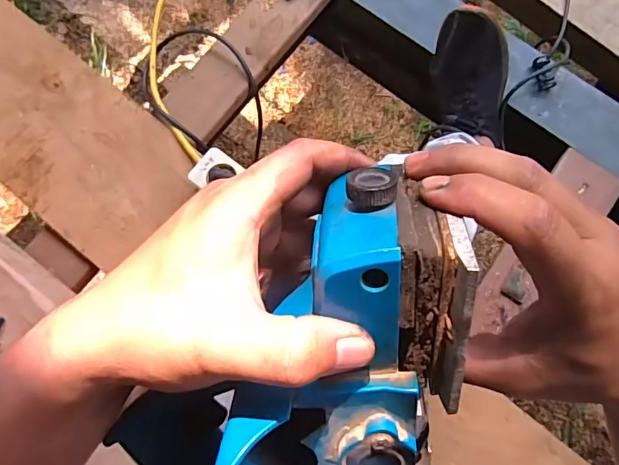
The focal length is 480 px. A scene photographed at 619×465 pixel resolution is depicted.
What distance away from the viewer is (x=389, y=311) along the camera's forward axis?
0.18 meters

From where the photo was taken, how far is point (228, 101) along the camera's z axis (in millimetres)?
694

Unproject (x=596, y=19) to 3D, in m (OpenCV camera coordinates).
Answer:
(0.472, -0.348, 0.709)

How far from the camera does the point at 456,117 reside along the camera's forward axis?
638mm

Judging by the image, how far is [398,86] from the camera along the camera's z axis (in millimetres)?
893

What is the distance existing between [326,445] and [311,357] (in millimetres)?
60

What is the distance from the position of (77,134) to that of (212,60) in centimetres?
21.0

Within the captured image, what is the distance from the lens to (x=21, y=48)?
2.371ft

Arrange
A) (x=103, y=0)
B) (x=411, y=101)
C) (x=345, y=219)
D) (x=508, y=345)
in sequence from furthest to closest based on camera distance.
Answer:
1. (x=103, y=0)
2. (x=411, y=101)
3. (x=508, y=345)
4. (x=345, y=219)

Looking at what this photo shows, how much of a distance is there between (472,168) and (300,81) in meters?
1.65

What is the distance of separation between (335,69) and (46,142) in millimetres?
1242

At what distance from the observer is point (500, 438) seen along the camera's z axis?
0.56 metres

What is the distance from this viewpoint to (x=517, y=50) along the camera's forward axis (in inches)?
26.02

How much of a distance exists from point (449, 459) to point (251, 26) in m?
0.65

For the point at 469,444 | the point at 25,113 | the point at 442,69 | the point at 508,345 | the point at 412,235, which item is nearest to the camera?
the point at 412,235

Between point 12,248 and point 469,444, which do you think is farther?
point 12,248

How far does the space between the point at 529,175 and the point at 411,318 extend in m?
0.07

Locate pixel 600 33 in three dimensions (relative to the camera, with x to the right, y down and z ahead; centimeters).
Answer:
(47.5, -32.3, 70.5)

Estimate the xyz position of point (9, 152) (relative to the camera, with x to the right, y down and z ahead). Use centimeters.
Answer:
(-40.4, -11.3, 70.1)

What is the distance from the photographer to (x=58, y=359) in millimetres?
201

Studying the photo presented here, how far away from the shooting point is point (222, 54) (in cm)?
69.5

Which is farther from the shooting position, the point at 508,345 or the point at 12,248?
the point at 12,248

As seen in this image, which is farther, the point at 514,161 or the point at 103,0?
the point at 103,0
